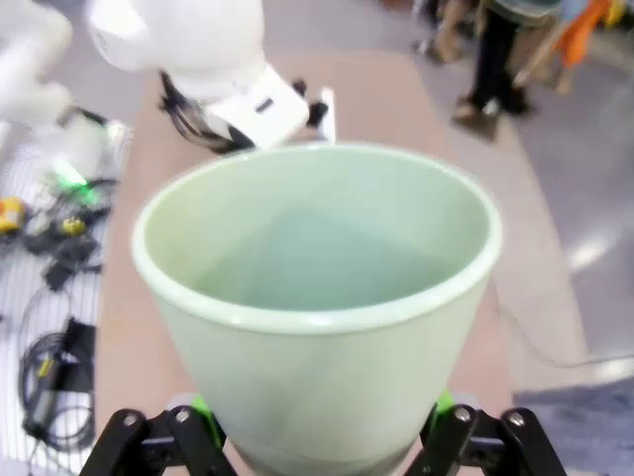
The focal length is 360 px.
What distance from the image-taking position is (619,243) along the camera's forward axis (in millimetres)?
1570

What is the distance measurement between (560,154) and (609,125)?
0.893m

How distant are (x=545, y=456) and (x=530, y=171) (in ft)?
6.653

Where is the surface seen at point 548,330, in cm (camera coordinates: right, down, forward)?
(102.1, 35.3, 135.8)

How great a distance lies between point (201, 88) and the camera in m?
0.261

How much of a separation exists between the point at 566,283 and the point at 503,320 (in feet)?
1.448

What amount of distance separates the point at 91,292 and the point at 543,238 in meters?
1.811

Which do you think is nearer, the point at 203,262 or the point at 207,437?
the point at 207,437

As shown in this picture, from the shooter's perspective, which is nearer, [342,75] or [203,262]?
[203,262]

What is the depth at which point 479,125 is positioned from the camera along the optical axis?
1.816m

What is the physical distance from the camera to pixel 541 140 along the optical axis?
1.810m

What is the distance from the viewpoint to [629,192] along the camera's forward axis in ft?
5.691

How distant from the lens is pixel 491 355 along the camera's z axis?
1.524 feet

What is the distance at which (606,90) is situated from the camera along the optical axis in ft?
7.237

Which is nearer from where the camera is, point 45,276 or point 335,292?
point 335,292

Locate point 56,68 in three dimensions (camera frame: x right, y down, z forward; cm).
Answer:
(-196.5, -136.6, 192.5)

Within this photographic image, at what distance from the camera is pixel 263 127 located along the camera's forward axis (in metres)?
0.289

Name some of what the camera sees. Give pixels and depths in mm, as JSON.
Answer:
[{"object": "cup", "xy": [317, 326], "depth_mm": 51}]
